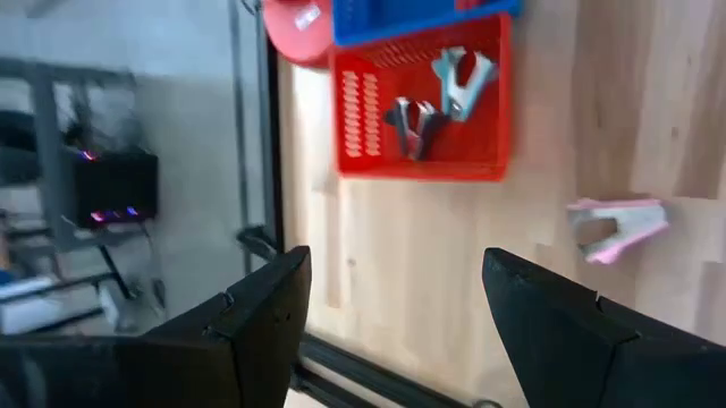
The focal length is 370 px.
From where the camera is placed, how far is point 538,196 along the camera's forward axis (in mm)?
295

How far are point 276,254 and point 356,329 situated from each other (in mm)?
144

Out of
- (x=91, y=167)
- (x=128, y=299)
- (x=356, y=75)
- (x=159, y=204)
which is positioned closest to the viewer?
(x=356, y=75)

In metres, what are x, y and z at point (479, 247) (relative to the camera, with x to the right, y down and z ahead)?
(0.102, 0.037, 0.332)

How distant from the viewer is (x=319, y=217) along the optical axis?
45.2 cm

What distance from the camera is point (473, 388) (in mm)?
357

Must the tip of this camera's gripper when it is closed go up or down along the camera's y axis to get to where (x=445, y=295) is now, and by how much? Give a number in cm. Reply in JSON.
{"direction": "down", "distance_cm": 6.7}

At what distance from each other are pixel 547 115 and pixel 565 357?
0.255 meters

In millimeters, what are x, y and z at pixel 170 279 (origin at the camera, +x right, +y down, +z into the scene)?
(-1431, 529, 2676)

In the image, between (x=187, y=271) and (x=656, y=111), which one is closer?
(x=656, y=111)

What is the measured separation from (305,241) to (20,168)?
10.063 ft

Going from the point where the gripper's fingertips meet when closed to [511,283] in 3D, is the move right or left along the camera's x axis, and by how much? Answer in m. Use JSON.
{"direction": "right", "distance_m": 0.025}

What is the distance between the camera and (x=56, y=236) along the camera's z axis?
235.2 centimetres

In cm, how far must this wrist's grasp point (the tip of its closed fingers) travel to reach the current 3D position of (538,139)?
23.0

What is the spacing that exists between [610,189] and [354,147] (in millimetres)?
212

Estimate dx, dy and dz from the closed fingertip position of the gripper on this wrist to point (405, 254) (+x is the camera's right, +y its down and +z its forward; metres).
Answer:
(0.031, 0.030, 0.272)

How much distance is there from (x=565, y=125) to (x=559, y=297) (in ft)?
0.801

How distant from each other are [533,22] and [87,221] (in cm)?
286.4

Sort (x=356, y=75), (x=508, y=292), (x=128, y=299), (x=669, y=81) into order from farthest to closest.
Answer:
(x=128, y=299) → (x=356, y=75) → (x=669, y=81) → (x=508, y=292)

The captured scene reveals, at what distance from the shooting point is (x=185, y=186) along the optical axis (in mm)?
2365

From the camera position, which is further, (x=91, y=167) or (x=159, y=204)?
(x=159, y=204)

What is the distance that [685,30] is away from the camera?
0.745 ft

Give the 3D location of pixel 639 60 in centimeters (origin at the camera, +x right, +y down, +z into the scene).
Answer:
(18.3, -9.8, 24.3)

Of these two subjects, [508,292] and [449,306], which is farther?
[449,306]

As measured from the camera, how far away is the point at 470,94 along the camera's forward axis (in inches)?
11.56

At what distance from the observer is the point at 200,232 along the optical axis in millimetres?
2339

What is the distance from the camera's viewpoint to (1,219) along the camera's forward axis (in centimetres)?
247.6
